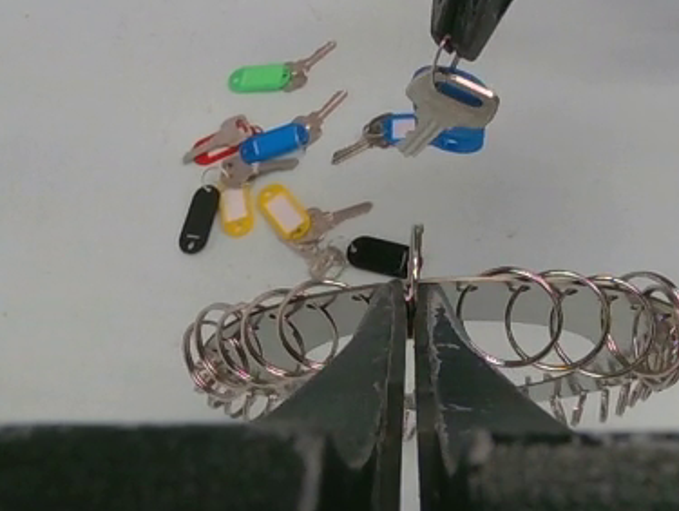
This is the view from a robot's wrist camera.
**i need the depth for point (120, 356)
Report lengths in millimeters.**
Roughly 466 millimeters

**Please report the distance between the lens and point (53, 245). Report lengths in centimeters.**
Roughly 51.6 centimeters

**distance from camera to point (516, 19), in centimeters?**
Roughly 49.1 centimeters

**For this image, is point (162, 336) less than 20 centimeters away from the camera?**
No

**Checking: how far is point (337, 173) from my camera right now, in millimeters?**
Roughly 478 millimeters

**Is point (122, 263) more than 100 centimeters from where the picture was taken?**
No

